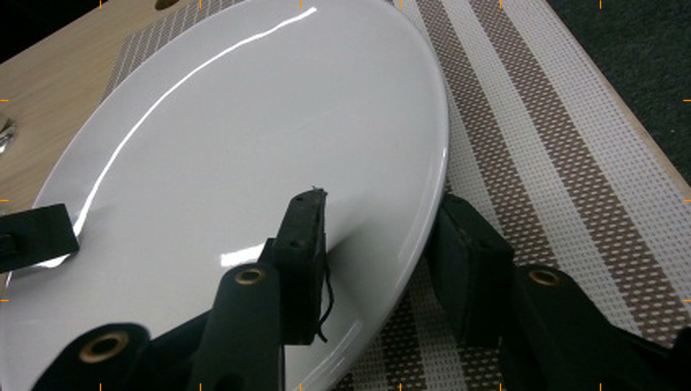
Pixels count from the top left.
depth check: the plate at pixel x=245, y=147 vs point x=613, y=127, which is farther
The plate at pixel x=245, y=147
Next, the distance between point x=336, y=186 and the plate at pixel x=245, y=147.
2.6 inches
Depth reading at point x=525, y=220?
4.5 inches
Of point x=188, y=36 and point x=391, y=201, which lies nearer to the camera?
Point x=391, y=201
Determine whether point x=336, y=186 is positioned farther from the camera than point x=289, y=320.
Yes
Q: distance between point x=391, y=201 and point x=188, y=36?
6.5 inches
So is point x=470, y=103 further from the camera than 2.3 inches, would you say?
Yes
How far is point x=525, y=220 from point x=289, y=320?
3.3 inches
